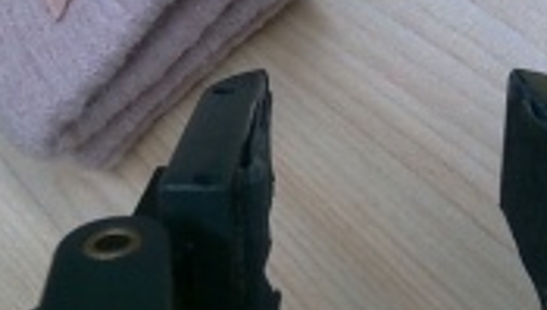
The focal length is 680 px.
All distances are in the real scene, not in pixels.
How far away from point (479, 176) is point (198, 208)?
0.339 feet

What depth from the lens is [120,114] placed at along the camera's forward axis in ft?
0.514

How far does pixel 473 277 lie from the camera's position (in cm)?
15.6

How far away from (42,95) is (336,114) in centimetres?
6.7

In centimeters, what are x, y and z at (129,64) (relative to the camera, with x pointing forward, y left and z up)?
(14.6, 3.0, 1.9)

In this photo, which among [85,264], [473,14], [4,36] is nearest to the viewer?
[85,264]

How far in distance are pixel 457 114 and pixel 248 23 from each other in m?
0.056

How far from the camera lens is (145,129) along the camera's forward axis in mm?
167

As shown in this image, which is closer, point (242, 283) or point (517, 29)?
point (242, 283)

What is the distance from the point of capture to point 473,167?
0.161 meters

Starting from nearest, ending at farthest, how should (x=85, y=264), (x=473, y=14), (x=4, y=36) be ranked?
(x=85, y=264)
(x=4, y=36)
(x=473, y=14)

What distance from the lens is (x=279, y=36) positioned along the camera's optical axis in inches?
6.81

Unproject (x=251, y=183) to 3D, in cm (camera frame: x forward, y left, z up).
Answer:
(8.2, 0.2, -0.3)

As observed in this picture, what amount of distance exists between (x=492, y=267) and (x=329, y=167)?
0.044 m

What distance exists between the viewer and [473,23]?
0.167 meters

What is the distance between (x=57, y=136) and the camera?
0.478 ft

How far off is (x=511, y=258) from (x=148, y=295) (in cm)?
11.3

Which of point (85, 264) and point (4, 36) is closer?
point (85, 264)

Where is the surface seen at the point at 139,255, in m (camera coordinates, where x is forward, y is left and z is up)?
(0.070, 0.013, -0.010)

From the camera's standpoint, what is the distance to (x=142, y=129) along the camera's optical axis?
0.164m

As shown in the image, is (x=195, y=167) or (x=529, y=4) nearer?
(x=195, y=167)

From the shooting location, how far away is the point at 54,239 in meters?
0.170
